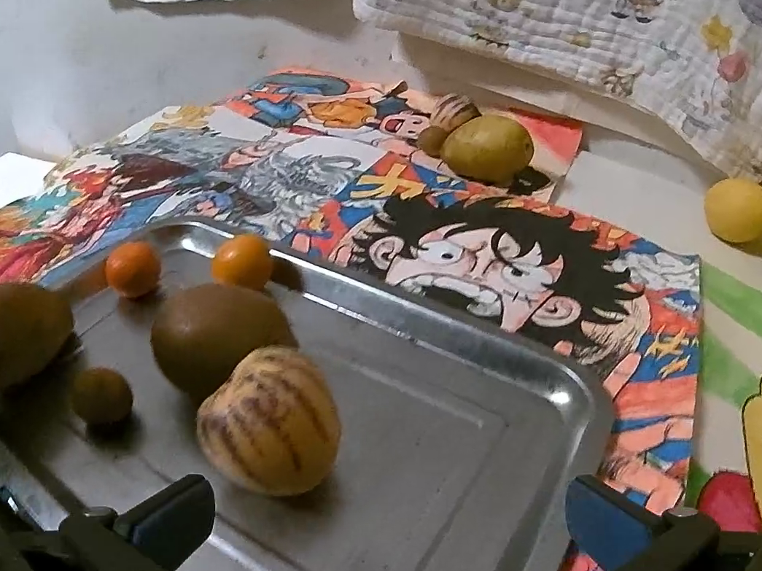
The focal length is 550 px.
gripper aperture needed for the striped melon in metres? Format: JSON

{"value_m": 0.049}

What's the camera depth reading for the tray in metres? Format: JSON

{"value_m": 0.206}

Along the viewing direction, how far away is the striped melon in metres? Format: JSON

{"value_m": 0.179}

